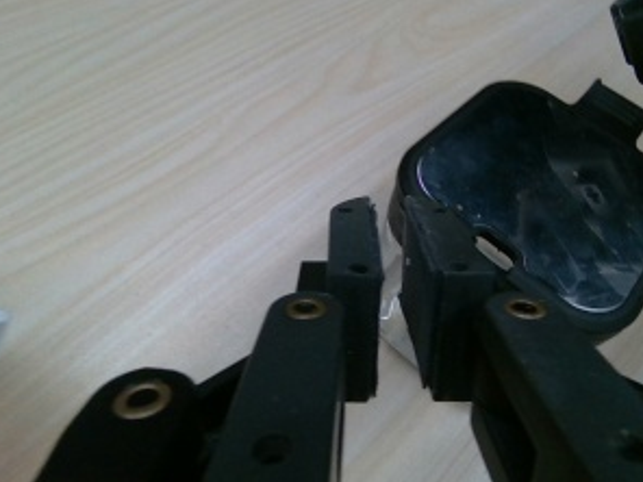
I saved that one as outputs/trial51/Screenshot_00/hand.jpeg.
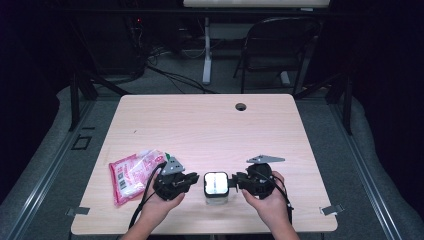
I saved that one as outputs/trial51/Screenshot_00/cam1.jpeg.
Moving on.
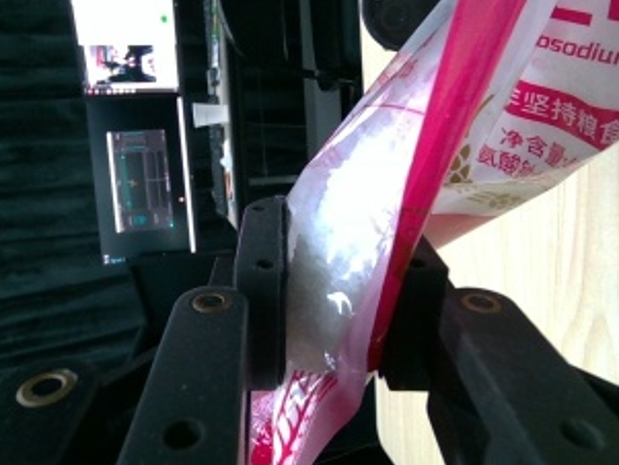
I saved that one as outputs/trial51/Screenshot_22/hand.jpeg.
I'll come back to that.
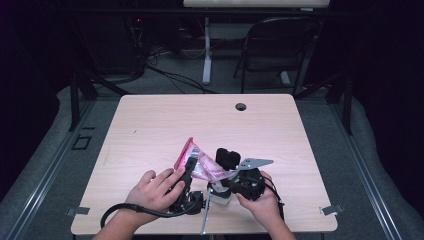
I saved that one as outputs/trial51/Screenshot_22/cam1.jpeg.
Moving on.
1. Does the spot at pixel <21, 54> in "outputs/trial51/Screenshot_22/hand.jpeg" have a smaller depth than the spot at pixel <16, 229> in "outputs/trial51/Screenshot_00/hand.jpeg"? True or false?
false
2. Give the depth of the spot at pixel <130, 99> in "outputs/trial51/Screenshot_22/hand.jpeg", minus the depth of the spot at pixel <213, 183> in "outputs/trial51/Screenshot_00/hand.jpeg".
58.3 in
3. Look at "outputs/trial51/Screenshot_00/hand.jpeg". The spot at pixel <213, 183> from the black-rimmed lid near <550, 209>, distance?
about 6.2 in
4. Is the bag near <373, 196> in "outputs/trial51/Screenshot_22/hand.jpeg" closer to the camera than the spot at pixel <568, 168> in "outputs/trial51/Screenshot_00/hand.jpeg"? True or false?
true
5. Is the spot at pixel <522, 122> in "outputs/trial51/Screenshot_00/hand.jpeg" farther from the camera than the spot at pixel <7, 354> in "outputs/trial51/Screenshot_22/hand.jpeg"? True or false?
false
